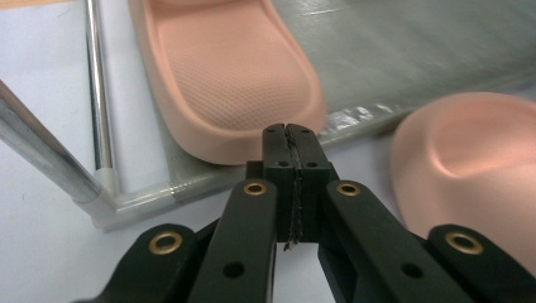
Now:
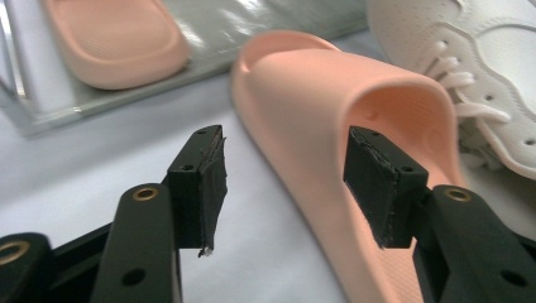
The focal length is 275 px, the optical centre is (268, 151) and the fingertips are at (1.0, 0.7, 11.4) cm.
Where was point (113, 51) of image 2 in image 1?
[233, 114]
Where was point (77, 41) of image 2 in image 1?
[183, 90]
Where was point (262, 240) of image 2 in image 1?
out of view
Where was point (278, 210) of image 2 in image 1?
out of view
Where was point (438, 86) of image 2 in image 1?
out of view
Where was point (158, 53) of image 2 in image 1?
[296, 121]
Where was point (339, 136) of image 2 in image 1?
out of view
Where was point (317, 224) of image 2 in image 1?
out of view
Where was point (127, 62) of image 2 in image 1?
[252, 134]
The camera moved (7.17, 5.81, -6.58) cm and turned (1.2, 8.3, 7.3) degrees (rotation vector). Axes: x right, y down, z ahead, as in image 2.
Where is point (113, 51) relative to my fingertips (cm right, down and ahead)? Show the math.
In image 1: (233, 114)
Lens distortion: small
Without the rotation = (233, 114) rotated by (-1.2, -8.3, -7.3) degrees = (187, 126)
Disparity in y = 126 - 51 = 75 px
Pixels from centre = 126 - 151 = -25 px
Depth = (focal length * move down - pixels from centre * move ahead) / disparity = (275 * 5.81 - (-25) * (-6.58)) / 75 = (1597.75 - 164.5) / 75 = 1433.25 / 75 = 19.1 cm
Right of the camera = (x - centre x) * depth / focal length = (113 - 268) * 19.1 / 275 = -10.8 cm
Down from the camera = (y - centre y) * depth / focal length = (51 - 151) * 19.1 / 275 = -6.9 cm
From the fingertips = (right, down, depth) - fingertips = (-10.8, -6.9, 19.1) - (1.0, 0.7, 11.4) = (-11.8, -7.6, 7.7) cm
Would the fingertips close on that exact spot? no
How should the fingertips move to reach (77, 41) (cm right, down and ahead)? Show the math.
In image 1: (183, 90)
Lens distortion: small
Without the rotation = (183, 90) rotated by (-1.2, -8.3, -7.3) degrees = (130, 107)
Disparity in y = 107 - 41 = 66 px
Pixels from centre = 107 - 151 = -44 px
Depth = (focal length * move down - pixels from centre * move ahead) / disparity = (275 * 5.81 - (-44) * (-6.58)) / 66 = (1597.75 - 289.52) / 66 = 1308.23 / 66 = 19.8 cm
Right of the camera ≈ -13.9 cm
Down from the camera ≈ -8.1 cm
From the fingertips = (right, down, depth) - fingertips = (-13.9, -8.1, 19.8) - (1.0, 0.7, 11.4) = (-14.9, -8.8, 8.4) cm
Would the fingertips close on that exact spot? no
